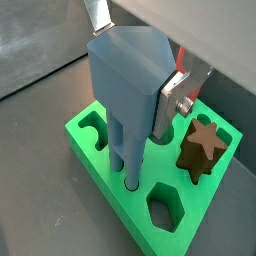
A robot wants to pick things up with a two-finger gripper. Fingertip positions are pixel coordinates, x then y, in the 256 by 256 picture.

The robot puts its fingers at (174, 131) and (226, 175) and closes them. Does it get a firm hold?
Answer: Yes

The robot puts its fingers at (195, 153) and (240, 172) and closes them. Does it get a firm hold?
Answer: No

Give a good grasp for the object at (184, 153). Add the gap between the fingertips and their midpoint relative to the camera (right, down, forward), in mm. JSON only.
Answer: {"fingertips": [[177, 133], [222, 173]], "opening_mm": 75, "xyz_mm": [111, 27, 236]}

